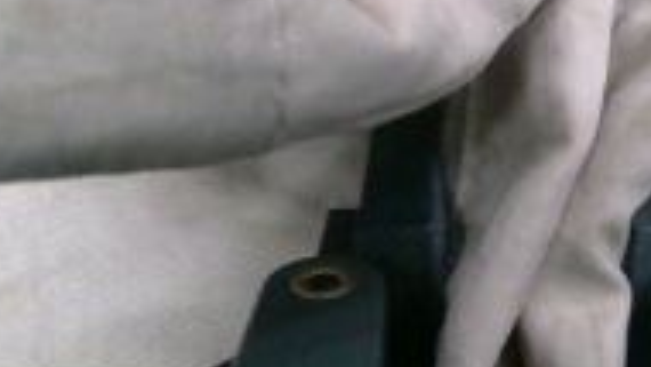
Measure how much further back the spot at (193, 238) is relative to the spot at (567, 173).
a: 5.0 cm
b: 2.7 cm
b

